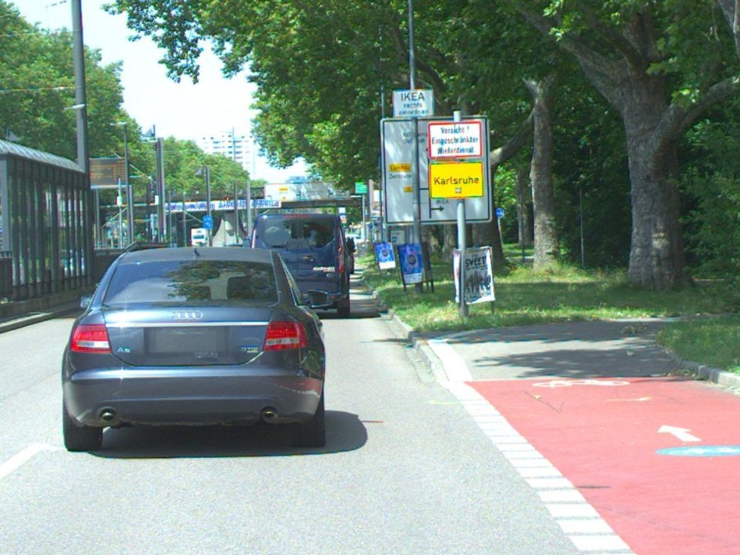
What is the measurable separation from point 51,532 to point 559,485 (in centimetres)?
349

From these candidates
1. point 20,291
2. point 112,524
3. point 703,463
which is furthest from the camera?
point 20,291

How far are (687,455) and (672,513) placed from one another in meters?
3.47

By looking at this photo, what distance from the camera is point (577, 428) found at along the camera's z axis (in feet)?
63.8

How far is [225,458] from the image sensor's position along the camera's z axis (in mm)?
17374

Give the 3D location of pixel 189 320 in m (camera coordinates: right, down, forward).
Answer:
(-1.18, 0.28, 16.79)

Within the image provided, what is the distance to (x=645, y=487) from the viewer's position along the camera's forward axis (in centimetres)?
1507

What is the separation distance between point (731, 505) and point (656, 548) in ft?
5.91

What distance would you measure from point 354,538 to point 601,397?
35.7 feet

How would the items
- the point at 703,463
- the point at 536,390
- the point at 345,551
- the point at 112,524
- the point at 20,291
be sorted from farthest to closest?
the point at 20,291
the point at 536,390
the point at 703,463
the point at 112,524
the point at 345,551

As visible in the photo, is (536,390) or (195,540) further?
(536,390)

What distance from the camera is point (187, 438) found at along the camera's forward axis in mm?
19099

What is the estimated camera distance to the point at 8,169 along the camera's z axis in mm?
49788

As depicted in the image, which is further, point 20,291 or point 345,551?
point 20,291

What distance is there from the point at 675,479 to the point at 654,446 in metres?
2.71

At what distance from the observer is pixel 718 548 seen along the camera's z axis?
40.1ft

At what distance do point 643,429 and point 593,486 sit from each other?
427 centimetres

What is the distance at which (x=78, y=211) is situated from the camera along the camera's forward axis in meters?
57.1

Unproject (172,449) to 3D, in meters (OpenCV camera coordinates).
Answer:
(-1.40, 1.21, 18.30)

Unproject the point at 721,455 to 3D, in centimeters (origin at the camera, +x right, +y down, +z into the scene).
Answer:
(234, 117, 1702)

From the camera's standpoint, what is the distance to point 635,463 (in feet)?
54.5

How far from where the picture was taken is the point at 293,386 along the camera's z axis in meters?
16.9

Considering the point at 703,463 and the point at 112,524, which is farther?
the point at 703,463
